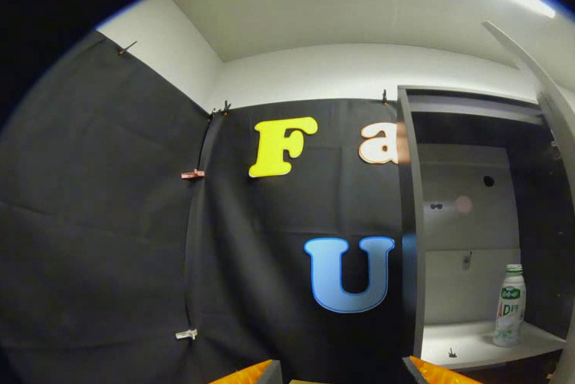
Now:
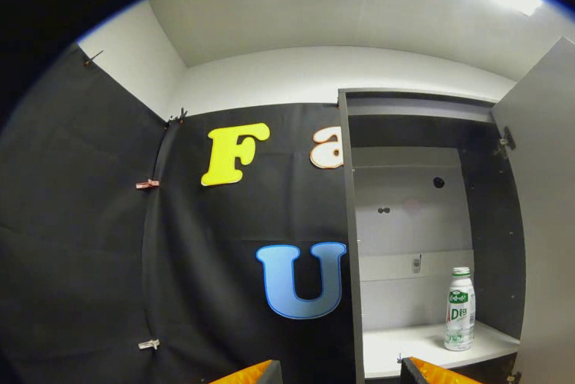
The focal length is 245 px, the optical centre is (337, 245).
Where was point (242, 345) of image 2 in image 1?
[283, 338]
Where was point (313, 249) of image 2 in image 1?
[362, 243]
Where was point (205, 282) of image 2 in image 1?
[251, 273]
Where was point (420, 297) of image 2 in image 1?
[468, 294]
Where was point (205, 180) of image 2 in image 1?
[252, 172]
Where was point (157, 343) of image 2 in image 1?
[195, 333]
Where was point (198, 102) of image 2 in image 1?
[242, 95]
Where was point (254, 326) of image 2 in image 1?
[298, 319]
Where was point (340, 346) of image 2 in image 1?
[384, 341]
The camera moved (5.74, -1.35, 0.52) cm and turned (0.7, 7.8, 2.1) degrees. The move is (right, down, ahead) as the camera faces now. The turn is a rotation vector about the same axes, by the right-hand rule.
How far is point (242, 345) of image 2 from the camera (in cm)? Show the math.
In image 1: (283, 338)
Lens distortion: too large to triangulate
Depth by eye: about 78.0 cm
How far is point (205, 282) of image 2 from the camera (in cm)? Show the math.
In image 1: (251, 273)
Lens distortion: too large to triangulate
Depth by eye: about 79.0 cm
